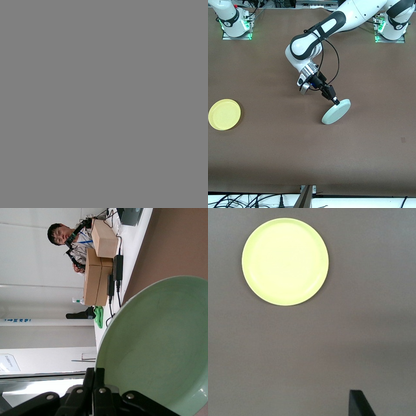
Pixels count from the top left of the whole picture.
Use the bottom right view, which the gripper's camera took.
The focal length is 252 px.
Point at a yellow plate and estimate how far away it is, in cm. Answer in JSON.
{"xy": [285, 262], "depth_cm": 54.4}
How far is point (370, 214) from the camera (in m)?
0.526
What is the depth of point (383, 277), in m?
0.548
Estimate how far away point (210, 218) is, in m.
0.534
